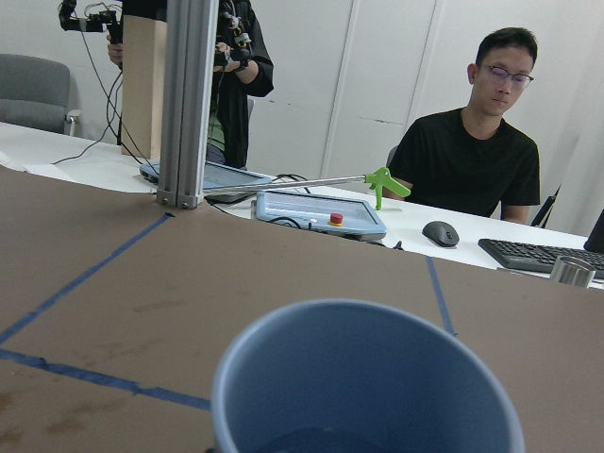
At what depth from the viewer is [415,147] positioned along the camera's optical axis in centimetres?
150.5

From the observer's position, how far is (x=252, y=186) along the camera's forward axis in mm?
1044

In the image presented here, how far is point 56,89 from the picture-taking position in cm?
249.0

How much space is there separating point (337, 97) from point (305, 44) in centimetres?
33.0

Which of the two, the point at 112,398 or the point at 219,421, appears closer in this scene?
the point at 219,421

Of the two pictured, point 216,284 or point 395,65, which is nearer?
point 216,284

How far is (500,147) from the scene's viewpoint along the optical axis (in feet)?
4.814

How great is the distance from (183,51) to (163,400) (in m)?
0.469

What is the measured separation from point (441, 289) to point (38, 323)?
0.459 m

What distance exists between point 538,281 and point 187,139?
0.567 m

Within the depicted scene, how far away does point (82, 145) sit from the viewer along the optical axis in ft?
4.455

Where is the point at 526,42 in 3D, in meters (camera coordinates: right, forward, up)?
(0.678, 1.324, 0.555)

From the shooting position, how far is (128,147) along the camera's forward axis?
133.1 cm

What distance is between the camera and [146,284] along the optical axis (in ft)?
1.540

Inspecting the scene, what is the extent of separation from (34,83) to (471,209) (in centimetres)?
240.3

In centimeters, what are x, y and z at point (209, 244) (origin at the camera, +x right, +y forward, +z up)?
(-12.5, 58.7, -2.7)

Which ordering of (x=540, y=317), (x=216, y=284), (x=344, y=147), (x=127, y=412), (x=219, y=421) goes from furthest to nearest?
(x=344, y=147) > (x=540, y=317) > (x=216, y=284) > (x=127, y=412) > (x=219, y=421)

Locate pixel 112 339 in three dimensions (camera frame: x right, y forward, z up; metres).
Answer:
(-0.164, 0.376, -0.099)

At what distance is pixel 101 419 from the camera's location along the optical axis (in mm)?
297

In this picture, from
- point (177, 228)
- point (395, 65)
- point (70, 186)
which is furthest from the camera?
point (395, 65)

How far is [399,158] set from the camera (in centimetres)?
154.5

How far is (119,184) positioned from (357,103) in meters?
1.666

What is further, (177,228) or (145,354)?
(177,228)
